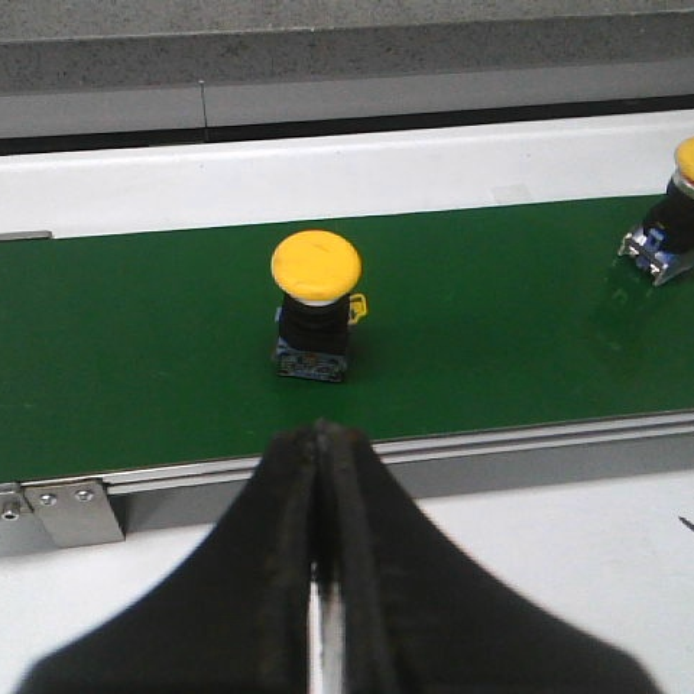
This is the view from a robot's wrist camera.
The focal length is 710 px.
[request] What width must the gripper clear to close on the yellow button at pixel (315, 263)?
[reply] 1.4 inches
[request] What distance is the yellow button at pixel (315, 263) from the camera at?
[reply] 11.6 inches
